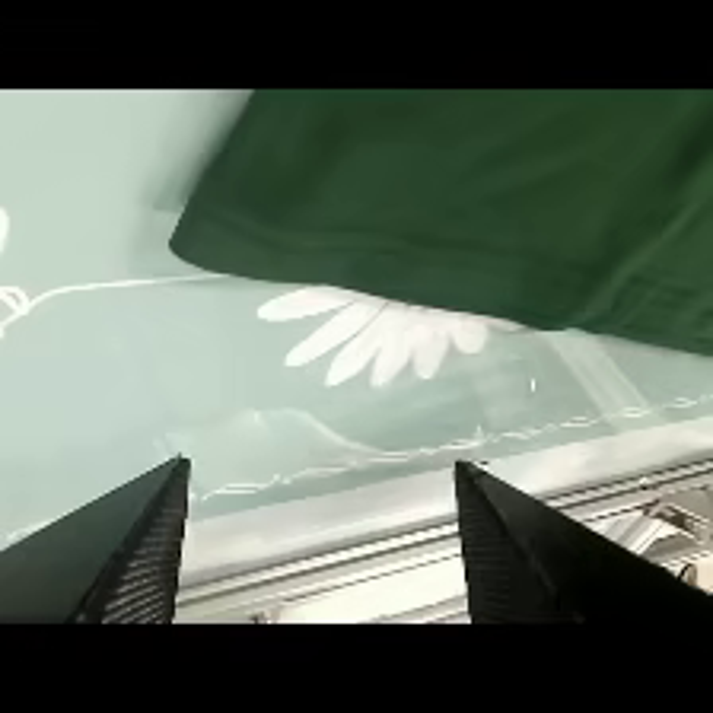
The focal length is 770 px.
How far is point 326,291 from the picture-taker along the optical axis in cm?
24.3

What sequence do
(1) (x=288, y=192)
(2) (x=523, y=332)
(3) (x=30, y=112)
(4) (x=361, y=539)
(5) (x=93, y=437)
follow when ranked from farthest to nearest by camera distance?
(4) (x=361, y=539)
(2) (x=523, y=332)
(5) (x=93, y=437)
(1) (x=288, y=192)
(3) (x=30, y=112)

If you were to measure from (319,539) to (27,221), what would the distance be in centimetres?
22.7

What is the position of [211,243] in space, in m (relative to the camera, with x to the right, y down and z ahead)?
(-0.033, -0.034, 0.208)

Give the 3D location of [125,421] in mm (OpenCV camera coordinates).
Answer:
(-68, 17, 252)

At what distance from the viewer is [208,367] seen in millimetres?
248

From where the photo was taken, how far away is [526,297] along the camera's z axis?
11.20 inches

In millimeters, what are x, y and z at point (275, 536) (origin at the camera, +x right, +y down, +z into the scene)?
(-26, 76, 348)

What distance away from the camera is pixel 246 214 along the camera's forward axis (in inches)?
8.16

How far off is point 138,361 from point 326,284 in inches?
2.46

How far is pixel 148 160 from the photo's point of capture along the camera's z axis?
0.615 feet

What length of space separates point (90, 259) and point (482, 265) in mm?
130

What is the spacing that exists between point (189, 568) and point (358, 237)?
0.18 metres

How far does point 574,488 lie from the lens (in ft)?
1.45

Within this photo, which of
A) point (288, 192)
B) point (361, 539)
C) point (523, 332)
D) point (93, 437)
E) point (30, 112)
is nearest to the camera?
point (30, 112)

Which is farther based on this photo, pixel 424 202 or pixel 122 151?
pixel 424 202

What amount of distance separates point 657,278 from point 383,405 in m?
0.12

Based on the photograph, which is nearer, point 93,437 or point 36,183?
point 36,183

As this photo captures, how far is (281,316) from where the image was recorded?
24.3 centimetres

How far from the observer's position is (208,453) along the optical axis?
0.28 m

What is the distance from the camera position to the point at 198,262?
211mm

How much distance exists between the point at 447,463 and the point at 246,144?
20.7 centimetres
